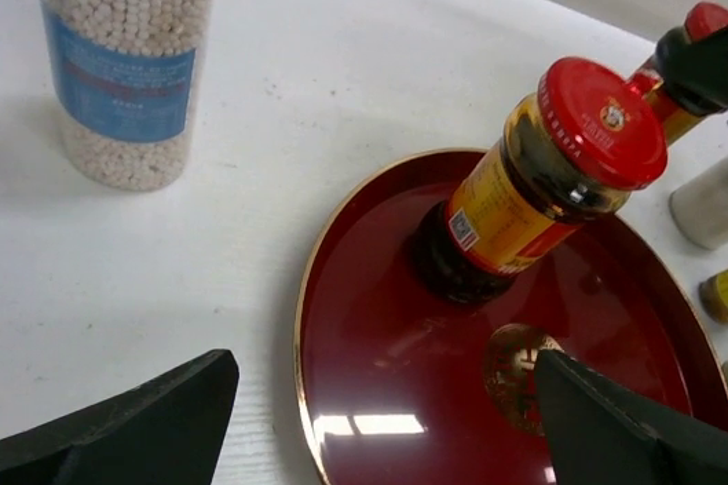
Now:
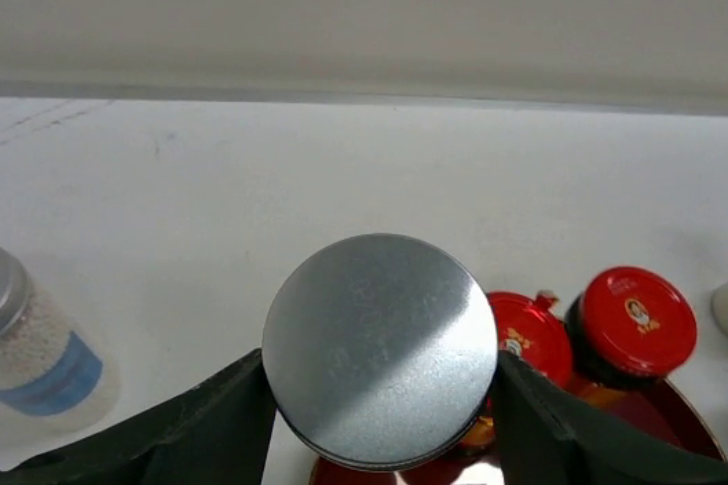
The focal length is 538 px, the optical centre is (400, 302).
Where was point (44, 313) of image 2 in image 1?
out of view
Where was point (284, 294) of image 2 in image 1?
moved
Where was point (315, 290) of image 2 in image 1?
moved
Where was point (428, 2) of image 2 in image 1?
out of view
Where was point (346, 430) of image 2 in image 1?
moved
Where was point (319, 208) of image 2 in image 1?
[289, 10]
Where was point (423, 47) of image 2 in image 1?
out of view
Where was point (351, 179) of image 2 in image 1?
out of view
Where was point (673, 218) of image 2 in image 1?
hidden
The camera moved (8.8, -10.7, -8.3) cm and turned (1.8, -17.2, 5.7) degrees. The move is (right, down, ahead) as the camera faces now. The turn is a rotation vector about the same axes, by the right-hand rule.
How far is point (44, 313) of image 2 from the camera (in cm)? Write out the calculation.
Same point in image 1: out of view, so can't triangulate
Depth by eye ≈ 27.6 cm
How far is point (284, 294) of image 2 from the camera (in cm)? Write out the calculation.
Same point in image 1: it moved, so can't triangulate
Depth by eye ≈ 13.1 cm
